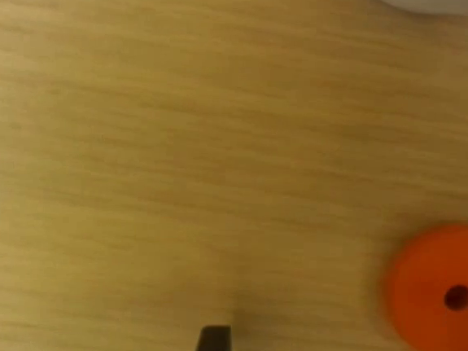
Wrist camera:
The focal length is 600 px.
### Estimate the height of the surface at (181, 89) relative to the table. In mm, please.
0mm

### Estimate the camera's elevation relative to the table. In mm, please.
156mm

